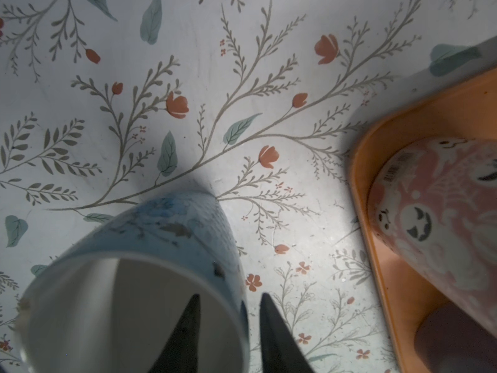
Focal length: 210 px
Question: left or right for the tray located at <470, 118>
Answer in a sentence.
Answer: To line up with the tray, the gripper must shift right.

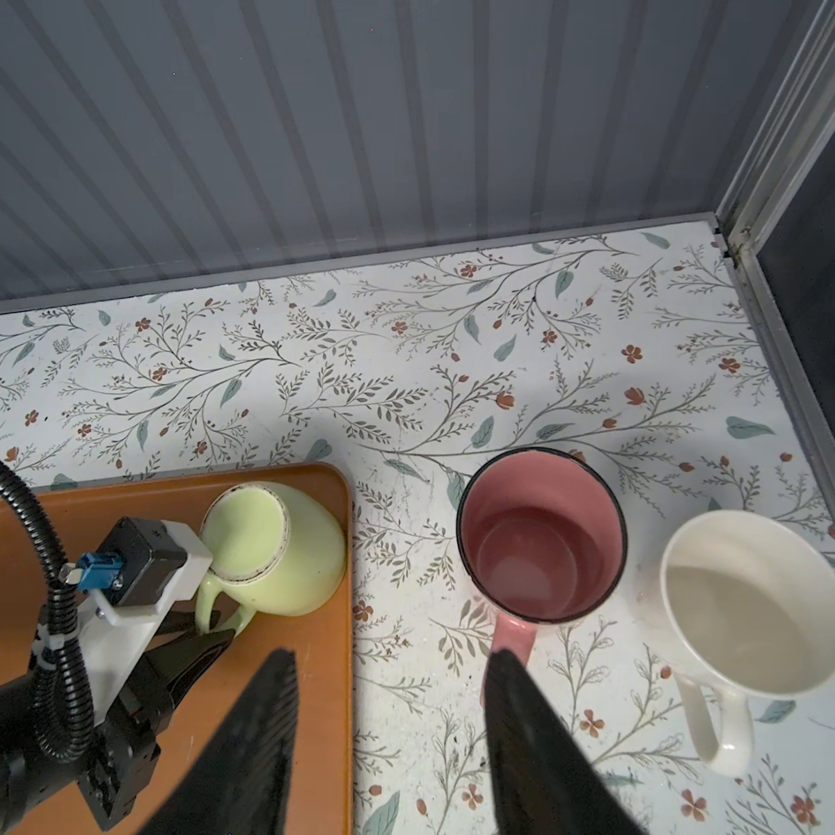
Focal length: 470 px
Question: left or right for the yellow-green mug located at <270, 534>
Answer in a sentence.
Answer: To line up with the yellow-green mug located at <270, 534>, the gripper must shift left.

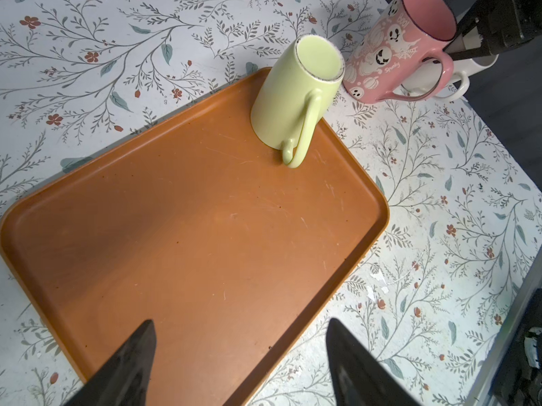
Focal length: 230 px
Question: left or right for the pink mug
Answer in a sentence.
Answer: To line up with the pink mug, the gripper must shift right.

